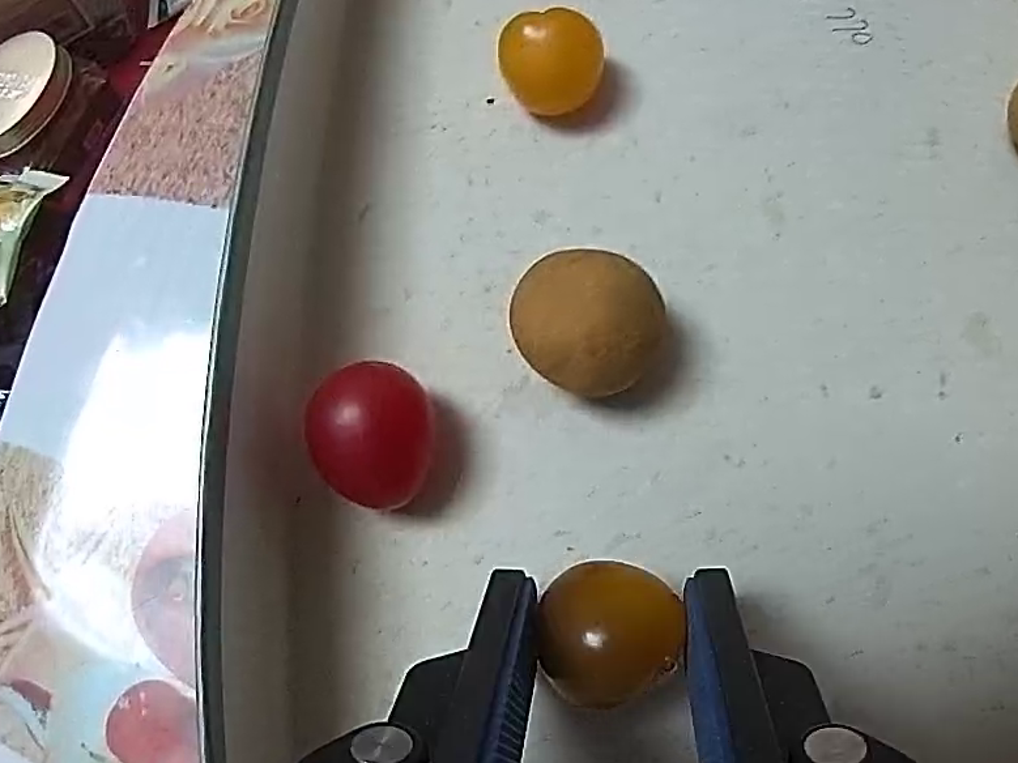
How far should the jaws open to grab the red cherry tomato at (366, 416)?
roughly 0.8 inches
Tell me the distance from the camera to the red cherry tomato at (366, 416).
roughly 4.8 inches
